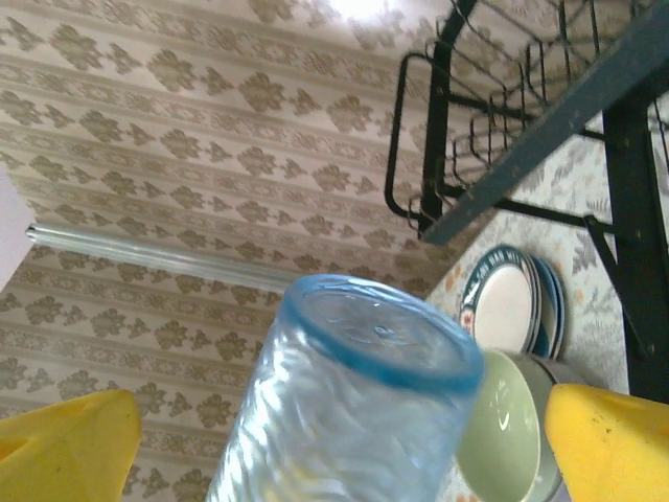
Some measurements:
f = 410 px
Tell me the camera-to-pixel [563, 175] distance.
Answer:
Approximately 21.5 inches.
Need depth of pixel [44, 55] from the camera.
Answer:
Approximately 23.6 inches.
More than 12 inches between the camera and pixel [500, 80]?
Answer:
Yes.
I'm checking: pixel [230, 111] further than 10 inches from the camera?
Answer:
Yes.
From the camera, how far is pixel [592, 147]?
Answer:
Approximately 19.8 inches.
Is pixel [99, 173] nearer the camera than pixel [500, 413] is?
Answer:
No.
